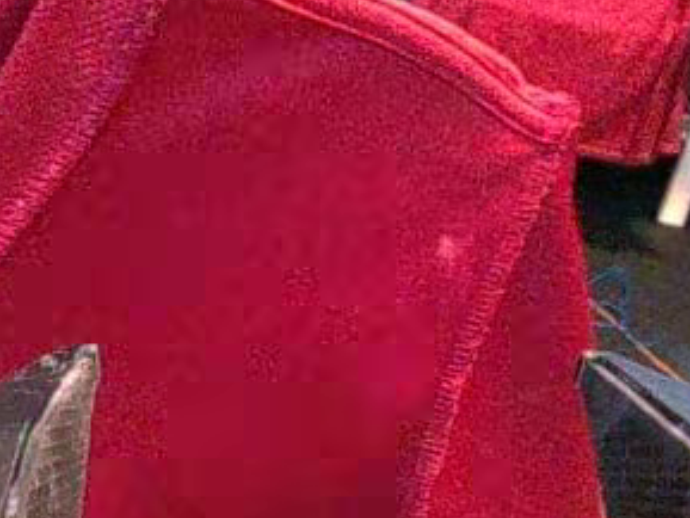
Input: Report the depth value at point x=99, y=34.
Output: 16.4 centimeters
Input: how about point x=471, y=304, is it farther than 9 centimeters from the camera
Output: yes
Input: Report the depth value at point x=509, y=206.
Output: 21.4 centimeters
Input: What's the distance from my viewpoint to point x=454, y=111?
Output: 20.1 centimeters
